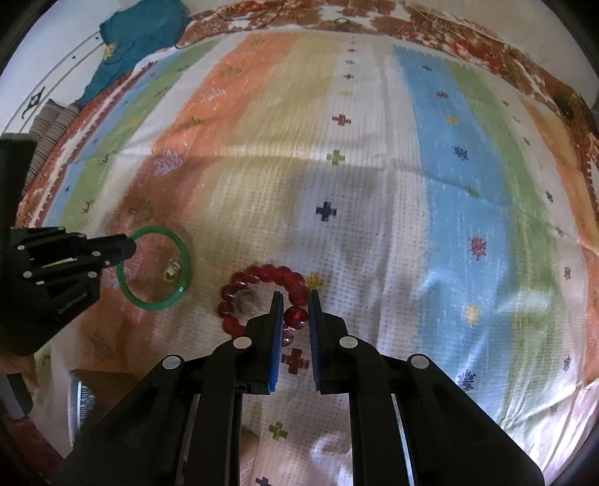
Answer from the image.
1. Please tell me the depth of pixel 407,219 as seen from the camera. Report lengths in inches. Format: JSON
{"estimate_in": 6.8}
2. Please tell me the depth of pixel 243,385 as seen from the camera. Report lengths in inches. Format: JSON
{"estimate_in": 2.5}
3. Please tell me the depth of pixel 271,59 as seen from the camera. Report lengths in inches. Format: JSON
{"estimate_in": 11.5}
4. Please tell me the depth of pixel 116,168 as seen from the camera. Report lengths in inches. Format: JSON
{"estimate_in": 9.1}
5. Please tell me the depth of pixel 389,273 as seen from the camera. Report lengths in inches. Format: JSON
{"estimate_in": 6.3}
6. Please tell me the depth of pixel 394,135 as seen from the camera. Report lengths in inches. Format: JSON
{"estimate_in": 8.1}
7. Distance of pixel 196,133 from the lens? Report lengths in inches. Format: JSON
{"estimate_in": 9.3}
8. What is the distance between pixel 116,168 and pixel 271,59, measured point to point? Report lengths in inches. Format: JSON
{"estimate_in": 11.7}
